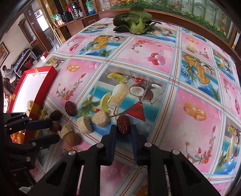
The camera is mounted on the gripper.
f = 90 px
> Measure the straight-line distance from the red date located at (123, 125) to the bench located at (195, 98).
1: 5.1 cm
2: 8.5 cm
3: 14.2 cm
3: 14.2 cm
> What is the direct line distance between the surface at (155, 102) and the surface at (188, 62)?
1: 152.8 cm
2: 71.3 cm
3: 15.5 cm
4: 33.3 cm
3: 15.5 cm
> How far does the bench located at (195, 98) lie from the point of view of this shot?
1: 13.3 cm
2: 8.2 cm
1: 13.3 cm
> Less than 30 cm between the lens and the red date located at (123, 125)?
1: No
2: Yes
2: Yes
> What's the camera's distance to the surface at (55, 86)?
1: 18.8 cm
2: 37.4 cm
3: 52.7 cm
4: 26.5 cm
1: 18.8 cm
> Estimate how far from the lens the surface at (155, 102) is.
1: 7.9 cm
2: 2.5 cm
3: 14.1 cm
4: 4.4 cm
3: 14.1 cm
